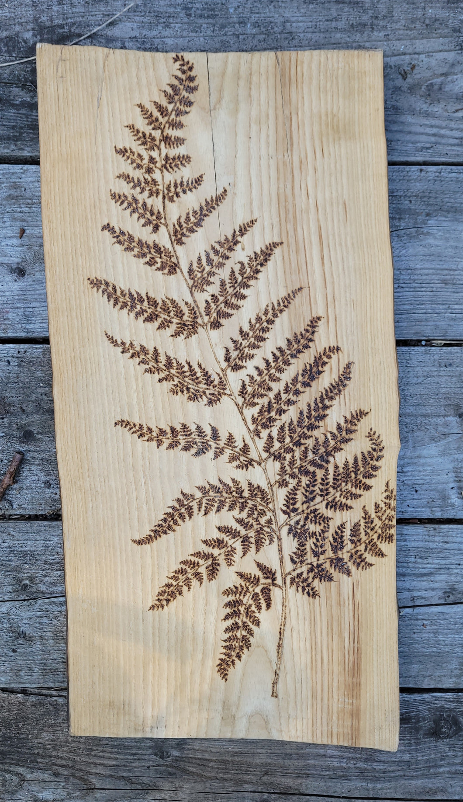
Question: Is the light-colored wood plank at pixel (104, 474) more than 60 cm in width? (yes/no)
Answer: no

Question: how long is the light-colored wood plank at pixel (104, 474)
(in cm) No need to be exact.
Answer: approximately 54 cm

Question: From where this photo was taken, how far away is the light-colored wood plank at pixel (104, 474)? (in cm) No need to be exact.
Answer: approximately 44 cm

